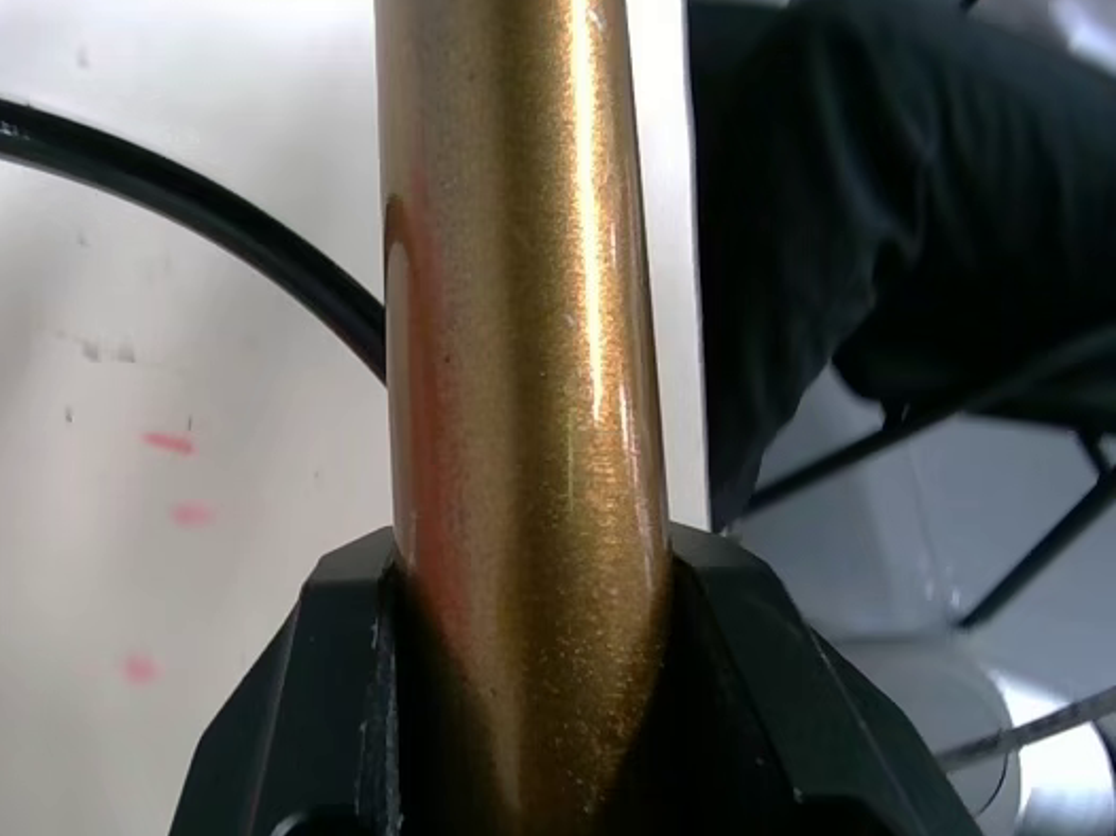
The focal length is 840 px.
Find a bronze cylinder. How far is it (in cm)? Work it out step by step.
Pixel: (525, 395)
Edge pixels: (393, 467), (661, 458)
Size in the image = sqrt((661 - 393)**2 + (467 - 458)**2) = 268 px
True size ~ 2.4 cm
Depth = focal length * true size / size in the image = 840 * 2.4 / 268 = 7.5 cm
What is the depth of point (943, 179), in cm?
59.6
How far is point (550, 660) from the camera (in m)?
0.067
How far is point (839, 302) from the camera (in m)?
0.644
